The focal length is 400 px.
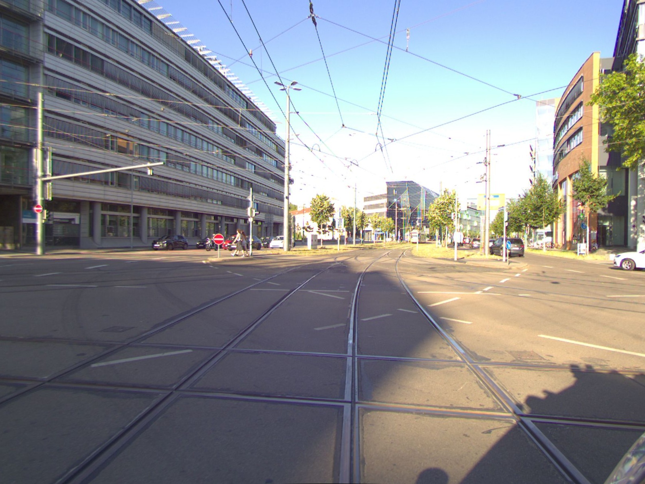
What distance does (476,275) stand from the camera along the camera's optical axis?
593 inches

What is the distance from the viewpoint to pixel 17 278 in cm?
1333

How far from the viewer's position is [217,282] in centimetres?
1263

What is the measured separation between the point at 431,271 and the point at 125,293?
11782 mm

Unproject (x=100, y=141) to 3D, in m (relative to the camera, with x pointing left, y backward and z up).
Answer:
(20.42, -37.46, 8.93)

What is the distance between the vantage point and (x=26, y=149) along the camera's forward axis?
1296 inches

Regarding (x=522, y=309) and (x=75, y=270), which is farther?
(x=75, y=270)

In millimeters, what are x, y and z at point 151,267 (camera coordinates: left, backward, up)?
(7721, -18322, -1113)

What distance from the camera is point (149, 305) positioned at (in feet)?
28.2

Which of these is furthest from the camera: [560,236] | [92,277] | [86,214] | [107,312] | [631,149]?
[560,236]

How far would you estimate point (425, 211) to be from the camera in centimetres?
5296

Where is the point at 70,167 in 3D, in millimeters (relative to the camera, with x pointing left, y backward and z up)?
(21519, -34814, 6086)

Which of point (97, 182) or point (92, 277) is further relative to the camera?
point (97, 182)

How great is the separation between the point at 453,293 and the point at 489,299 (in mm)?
1225

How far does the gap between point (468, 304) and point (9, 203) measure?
38.6m

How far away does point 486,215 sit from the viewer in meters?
31.6

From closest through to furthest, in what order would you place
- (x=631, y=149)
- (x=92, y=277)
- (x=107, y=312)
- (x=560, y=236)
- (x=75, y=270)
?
(x=107, y=312) → (x=92, y=277) → (x=75, y=270) → (x=631, y=149) → (x=560, y=236)

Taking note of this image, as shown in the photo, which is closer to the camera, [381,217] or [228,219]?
[228,219]

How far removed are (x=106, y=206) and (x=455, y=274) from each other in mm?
35831

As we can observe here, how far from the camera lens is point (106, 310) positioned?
790cm

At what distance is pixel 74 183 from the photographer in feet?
115

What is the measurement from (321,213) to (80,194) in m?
22.7

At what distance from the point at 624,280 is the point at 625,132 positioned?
18.5 m
